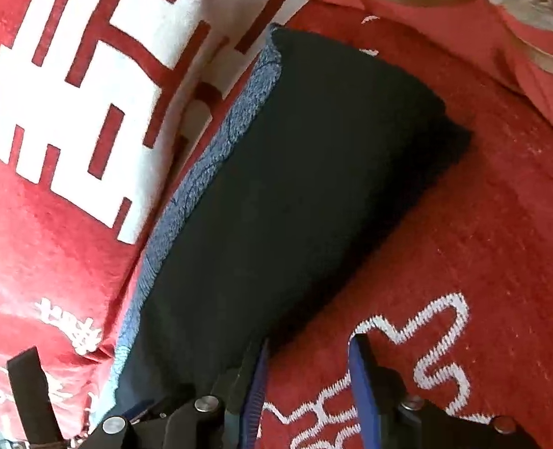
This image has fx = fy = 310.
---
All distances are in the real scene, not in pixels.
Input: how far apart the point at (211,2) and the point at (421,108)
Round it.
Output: ~21 centimeters
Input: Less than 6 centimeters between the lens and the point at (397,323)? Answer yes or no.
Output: No
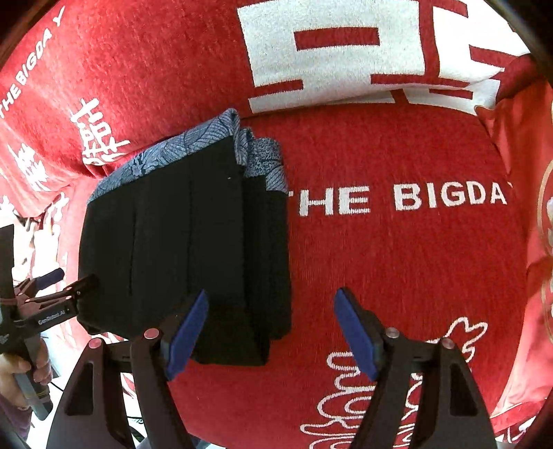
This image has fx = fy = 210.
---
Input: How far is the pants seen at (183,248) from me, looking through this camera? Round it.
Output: ~15 centimeters
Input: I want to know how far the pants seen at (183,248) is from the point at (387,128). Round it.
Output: ~22 centimeters
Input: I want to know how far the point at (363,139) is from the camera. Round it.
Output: ~18 centimeters
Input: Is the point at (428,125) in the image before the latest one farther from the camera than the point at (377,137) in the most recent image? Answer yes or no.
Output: No
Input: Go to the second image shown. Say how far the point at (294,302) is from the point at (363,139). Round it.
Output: ~17 centimeters
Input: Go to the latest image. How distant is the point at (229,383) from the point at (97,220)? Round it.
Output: ~25 centimeters
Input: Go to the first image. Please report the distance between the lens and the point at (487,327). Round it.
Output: ~9 centimeters
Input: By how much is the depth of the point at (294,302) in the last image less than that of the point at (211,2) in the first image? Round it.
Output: 4 centimeters
